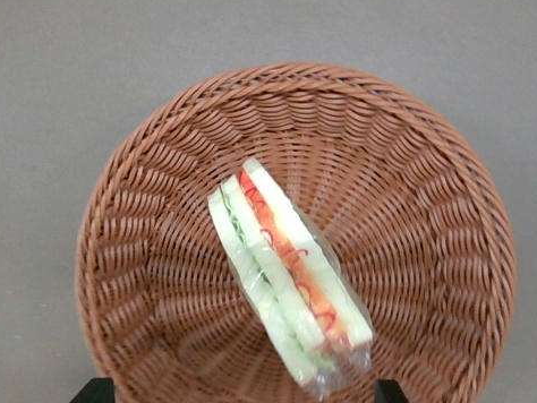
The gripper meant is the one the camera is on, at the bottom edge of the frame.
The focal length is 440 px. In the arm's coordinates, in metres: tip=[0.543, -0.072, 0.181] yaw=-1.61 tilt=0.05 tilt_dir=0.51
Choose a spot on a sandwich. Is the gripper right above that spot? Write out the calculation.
Sandwich: pixel (289, 280)
Spot straight below the gripper: (261, 326)
Gap right in the picture ≈ 0.015 m
Gap up in the picture ≈ 0.024 m
Picture right, in the arm's axes = (cos(yaw), sin(yaw)) = (cos(-1.61), sin(-1.61)) = (-0.039, -0.999)
Picture up, in the arm's axes = (-sin(yaw), cos(yaw)) = (0.999, -0.039)
Move = gap right × picture right + gap up × picture up = 0.015 × (-0.039, -0.999) + 0.024 × (0.999, -0.039) = (0.023, -0.016) m
New position = tip + move = (0.543, -0.072) + (0.023, -0.016) = (0.566, -0.088) m
Length of the move = √(0.023² + (-0.016)²) = 0.028 m
Lined up (within 0.02 m)? 0.028 ≥ 0.02, so no
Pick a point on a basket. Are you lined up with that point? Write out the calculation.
Basket: pixel (436, 195)
Spot straight below the gripper: (261, 326)
Gap right in the picture ≈ 0.117 m
Gap up in the picture ≈ 0.069 m
Picture right, in the arm's axes = (cos(yaw), sin(yaw)) = (cos(-1.61), sin(-1.61)) = (-0.039, -0.999)
Picture up, in the arm's axes = (-sin(yaw), cos(yaw)) = (0.999, -0.039)
Move = gap right × picture right + gap up × picture up = 0.117 × (-0.039, -0.999) + 0.069 × (0.999, -0.039) = (0.064, -0.120) m
New position = tip + move = (0.543, -0.072) + (0.064, -0.120) = (0.607, -0.192) m
Length of the move = √(0.064² + (-0.120)²) = 0.136 m
Lined up (within 0.02 m)? 0.136 ≥ 0.02, so no
